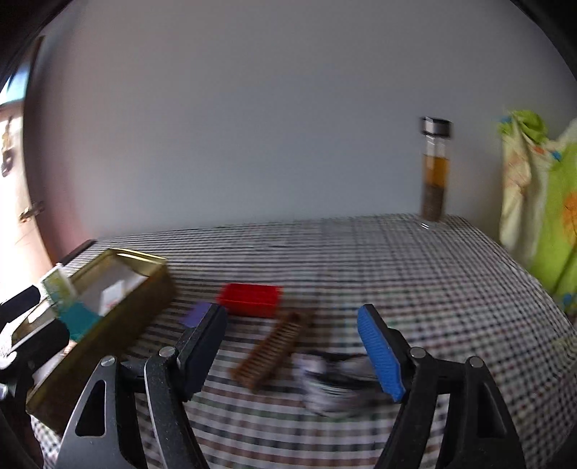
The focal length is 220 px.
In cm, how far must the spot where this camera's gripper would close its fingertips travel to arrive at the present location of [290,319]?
8.3

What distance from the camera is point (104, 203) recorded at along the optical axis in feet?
1.629

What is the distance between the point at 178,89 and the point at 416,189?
566 millimetres

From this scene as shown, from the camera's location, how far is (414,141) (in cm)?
36.2

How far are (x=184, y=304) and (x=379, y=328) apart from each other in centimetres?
24.0

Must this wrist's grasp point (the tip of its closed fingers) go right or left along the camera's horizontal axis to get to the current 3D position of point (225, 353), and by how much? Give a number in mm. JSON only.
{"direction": "left", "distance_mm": 62}

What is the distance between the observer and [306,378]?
0.128 meters

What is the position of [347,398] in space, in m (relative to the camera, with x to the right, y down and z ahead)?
(0.036, 0.096, 0.115)

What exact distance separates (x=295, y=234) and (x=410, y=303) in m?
0.240

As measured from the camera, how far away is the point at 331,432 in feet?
0.368

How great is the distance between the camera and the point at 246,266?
1.048ft

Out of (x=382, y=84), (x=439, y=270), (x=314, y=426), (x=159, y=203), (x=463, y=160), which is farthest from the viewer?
(x=159, y=203)

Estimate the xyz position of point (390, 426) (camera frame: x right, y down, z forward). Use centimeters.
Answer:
(7.0, 12.6, 10.6)

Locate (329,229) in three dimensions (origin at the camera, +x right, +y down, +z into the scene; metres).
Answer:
(0.071, -0.036, 0.409)

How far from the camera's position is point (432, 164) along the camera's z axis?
324 millimetres

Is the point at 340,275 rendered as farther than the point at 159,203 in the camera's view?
No

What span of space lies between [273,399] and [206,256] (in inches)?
10.70

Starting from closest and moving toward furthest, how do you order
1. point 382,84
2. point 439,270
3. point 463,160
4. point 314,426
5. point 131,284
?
point 314,426 < point 439,270 < point 131,284 < point 382,84 < point 463,160

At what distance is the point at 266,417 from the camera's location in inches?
5.00

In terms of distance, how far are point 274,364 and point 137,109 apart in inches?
23.77

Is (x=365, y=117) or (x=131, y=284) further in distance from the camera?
(x=365, y=117)

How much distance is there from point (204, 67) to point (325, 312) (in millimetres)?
507

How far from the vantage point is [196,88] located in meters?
0.347

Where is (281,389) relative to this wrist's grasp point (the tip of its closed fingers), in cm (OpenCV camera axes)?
(-0.8, 7.5, 2.0)

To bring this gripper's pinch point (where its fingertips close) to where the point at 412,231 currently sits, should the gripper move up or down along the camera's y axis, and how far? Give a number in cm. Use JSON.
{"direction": "up", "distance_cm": 6.9}

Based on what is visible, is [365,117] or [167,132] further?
[167,132]

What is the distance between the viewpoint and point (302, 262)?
1.031 ft
